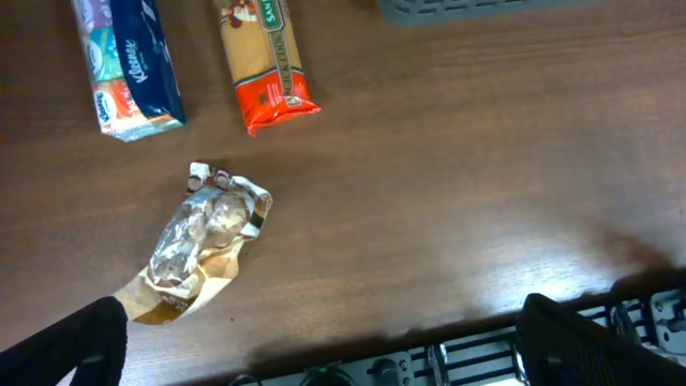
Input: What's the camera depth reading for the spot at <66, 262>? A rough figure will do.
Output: ~16 inches.
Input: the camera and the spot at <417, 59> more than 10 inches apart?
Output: Yes.
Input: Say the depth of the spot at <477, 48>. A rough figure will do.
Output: ~18 inches.
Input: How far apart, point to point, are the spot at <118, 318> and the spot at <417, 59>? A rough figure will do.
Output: ~17 inches.
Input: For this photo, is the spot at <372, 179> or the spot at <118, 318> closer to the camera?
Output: The spot at <118, 318>.
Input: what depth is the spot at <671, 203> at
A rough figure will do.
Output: ~18 inches.
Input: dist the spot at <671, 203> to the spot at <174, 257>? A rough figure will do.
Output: ~24 inches.
